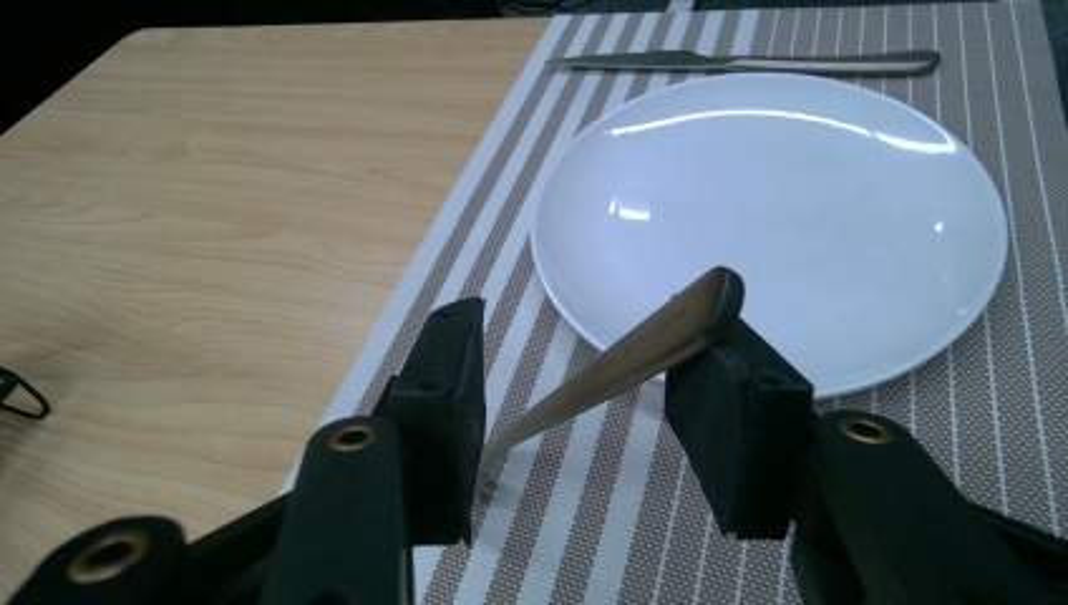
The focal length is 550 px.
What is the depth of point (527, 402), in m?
0.24
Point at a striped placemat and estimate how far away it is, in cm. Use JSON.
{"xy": [595, 525], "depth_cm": 20.3}
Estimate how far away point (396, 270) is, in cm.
30.1
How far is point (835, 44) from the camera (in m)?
0.33
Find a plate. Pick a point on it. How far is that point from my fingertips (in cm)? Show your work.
Where the fingertips would meet: pixel (576, 334), depth ≈ 11.2 cm
Plate: pixel (779, 177), depth ≈ 27.6 cm
Forward = object depth − fingertip depth = 27.6 − 11.2 = 16.4 cm
Right of the fingertips ≈ 11.6 cm
Down from the fingertips ≈ -6.9 cm
Distance = √(forward² + right² + down²) = √(16.4² + 11.6² + (-6.9)²) = 21.2 cm
